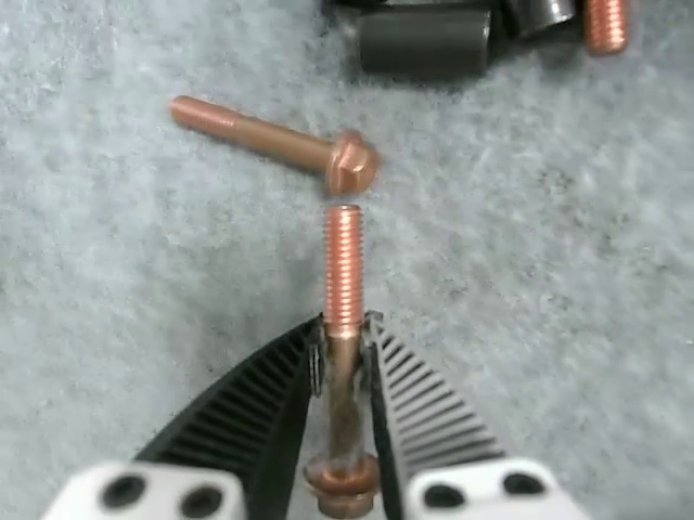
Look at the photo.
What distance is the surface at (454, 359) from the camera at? 0.167 metres.
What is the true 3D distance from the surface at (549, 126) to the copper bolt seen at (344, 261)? 0.068 metres.
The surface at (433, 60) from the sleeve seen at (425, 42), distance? 0.005 metres.
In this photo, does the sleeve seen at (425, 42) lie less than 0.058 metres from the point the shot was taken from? No.
